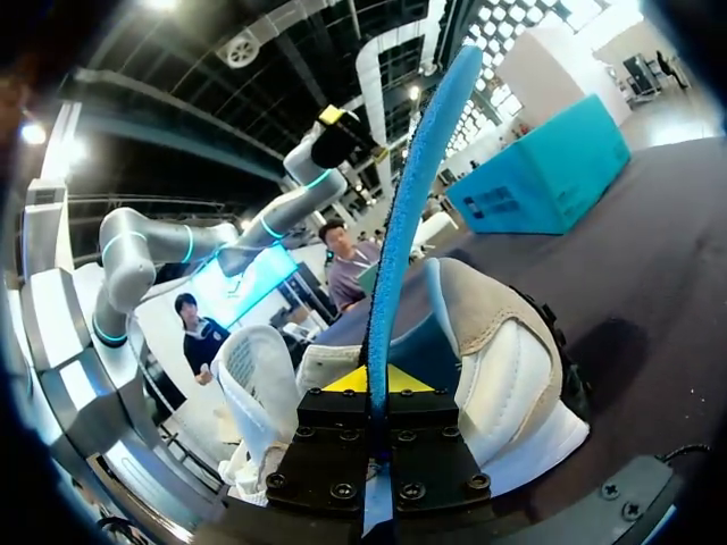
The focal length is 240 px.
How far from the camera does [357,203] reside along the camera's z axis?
7.14 m

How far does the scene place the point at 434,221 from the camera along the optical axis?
2138 mm

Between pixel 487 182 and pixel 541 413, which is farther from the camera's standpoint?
pixel 487 182

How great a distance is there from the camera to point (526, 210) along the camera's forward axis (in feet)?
1.01

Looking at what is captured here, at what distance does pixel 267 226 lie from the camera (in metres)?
0.61

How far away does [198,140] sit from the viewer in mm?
3354

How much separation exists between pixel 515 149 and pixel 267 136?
6824 millimetres

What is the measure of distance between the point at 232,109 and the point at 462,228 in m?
5.78

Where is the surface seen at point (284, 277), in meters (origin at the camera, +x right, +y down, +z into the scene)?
(-0.927, -0.016, 2.211)

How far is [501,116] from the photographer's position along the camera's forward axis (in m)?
5.29

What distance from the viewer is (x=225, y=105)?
329.8cm

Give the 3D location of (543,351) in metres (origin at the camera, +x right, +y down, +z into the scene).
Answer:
(0.071, 0.031, 0.082)

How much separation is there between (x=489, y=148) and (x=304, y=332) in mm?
6985

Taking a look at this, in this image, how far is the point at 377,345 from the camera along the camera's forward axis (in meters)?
0.09

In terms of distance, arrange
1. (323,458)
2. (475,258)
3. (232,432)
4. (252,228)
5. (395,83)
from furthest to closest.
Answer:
(395,83) → (232,432) → (252,228) → (475,258) → (323,458)

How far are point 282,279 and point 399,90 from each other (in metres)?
6.89

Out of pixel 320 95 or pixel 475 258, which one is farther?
pixel 320 95

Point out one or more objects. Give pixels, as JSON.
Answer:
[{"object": "shoe", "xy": [506, 362]}]
